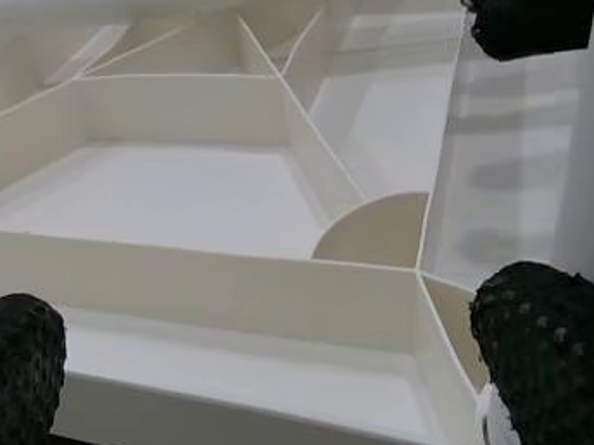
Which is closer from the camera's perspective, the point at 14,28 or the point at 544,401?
the point at 544,401

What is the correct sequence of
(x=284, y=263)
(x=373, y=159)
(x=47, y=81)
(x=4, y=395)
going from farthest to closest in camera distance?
(x=47, y=81)
(x=373, y=159)
(x=284, y=263)
(x=4, y=395)

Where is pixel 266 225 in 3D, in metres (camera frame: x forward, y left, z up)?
(0.263, 0.012, -0.001)

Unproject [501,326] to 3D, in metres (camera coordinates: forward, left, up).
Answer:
(0.096, -0.027, -0.014)

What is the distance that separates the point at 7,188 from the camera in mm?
300

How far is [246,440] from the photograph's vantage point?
16.1 cm

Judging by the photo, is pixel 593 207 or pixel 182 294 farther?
pixel 182 294

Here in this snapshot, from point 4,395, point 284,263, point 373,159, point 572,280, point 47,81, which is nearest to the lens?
point 4,395

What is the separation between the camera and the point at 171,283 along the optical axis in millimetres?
213

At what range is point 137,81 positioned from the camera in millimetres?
308

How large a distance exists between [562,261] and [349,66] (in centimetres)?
26.7

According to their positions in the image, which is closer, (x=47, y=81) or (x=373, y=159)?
(x=373, y=159)

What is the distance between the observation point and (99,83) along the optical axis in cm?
31.2

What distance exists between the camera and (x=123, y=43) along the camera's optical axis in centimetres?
36.1

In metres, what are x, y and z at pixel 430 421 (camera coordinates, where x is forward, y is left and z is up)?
(0.181, -0.034, -0.051)

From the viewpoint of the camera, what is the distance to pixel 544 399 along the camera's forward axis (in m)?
0.08

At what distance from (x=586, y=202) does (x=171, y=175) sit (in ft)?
0.74

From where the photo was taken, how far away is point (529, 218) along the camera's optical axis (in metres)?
0.25

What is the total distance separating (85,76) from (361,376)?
0.674 ft

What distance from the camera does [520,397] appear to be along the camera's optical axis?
8.9cm

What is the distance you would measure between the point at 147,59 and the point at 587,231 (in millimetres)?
286

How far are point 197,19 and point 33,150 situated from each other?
0.362 ft

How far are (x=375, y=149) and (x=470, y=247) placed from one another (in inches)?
2.81
